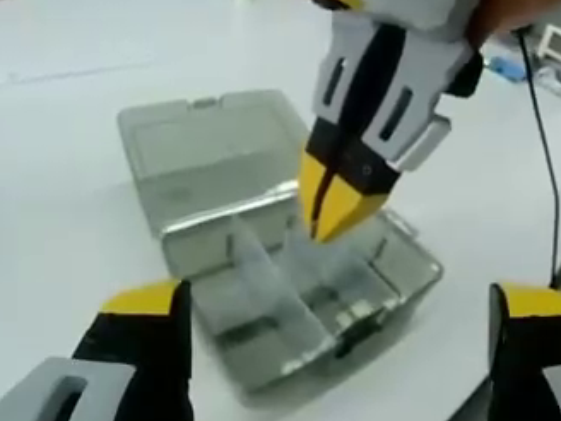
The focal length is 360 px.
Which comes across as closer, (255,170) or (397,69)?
(397,69)

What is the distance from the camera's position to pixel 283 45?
2.219ft

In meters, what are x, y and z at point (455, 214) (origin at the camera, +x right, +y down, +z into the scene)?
(0.188, 0.010, 0.365)

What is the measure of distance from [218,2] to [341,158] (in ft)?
2.98

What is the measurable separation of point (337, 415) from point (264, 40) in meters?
0.68

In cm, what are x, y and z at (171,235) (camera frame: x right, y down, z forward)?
(-7.1, 1.8, 23.0)

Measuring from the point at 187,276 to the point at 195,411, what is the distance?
0.10 metres

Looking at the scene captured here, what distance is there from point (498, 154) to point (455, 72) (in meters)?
0.44

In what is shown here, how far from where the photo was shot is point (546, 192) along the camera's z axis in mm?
424

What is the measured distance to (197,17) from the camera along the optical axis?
73.6cm

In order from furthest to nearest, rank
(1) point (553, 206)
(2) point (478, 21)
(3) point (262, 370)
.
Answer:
(1) point (553, 206)
(3) point (262, 370)
(2) point (478, 21)

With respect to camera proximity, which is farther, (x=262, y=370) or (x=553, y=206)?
(x=553, y=206)

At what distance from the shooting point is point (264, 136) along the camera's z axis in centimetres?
32.4

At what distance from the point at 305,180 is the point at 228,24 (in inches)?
26.21

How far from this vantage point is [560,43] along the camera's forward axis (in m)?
0.89

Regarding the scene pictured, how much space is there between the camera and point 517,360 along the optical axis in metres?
0.07

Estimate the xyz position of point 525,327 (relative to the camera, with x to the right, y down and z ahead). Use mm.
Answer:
(63, 36, 79)

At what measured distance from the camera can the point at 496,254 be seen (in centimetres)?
32.5

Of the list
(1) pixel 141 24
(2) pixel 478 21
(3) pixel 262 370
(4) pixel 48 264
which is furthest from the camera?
(1) pixel 141 24

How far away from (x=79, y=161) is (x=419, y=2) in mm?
343

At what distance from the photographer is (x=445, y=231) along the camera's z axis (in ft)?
1.13

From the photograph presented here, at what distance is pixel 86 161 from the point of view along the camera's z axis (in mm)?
333

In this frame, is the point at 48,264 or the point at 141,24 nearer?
the point at 48,264
